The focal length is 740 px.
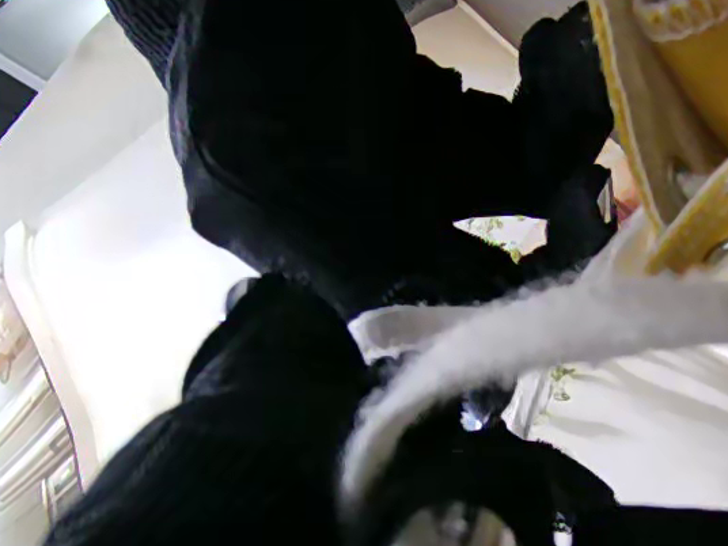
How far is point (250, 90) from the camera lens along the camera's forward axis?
0.498 feet

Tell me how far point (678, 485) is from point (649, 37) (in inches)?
15.61

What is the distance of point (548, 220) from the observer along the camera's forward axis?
18.6 cm

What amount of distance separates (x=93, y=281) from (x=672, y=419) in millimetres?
592

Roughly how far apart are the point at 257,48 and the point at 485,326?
0.081 meters

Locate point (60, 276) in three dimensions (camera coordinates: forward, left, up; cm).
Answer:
(84.8, 31.0, -0.8)

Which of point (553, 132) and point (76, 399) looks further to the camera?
point (76, 399)

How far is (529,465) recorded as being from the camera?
0.314ft

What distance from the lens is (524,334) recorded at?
104 mm

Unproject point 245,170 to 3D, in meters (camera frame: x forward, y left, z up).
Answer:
(0.144, 0.021, 0.018)

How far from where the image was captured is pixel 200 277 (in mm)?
719

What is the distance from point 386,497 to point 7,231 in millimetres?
947

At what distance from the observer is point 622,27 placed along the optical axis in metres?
0.108

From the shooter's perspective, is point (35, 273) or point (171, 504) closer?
point (171, 504)

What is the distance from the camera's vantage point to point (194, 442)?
9.6 centimetres

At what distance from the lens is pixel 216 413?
0.329 ft

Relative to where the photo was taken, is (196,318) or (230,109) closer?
(230,109)
